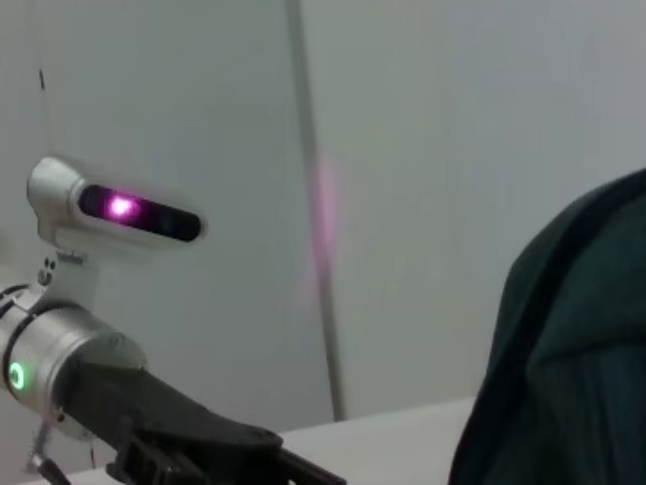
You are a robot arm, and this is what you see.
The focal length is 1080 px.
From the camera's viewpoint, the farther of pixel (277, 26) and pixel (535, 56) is pixel (277, 26).
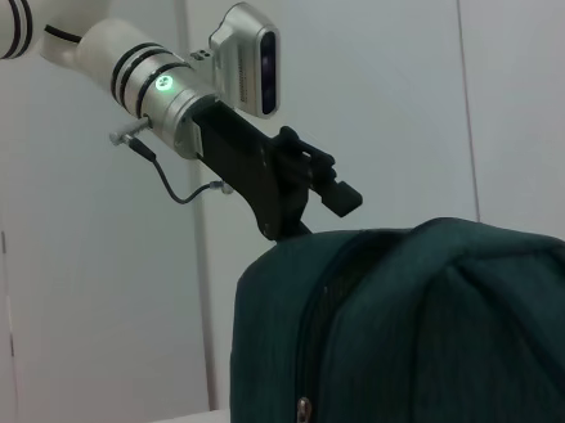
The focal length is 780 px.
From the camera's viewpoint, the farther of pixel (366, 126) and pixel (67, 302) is pixel (67, 302).
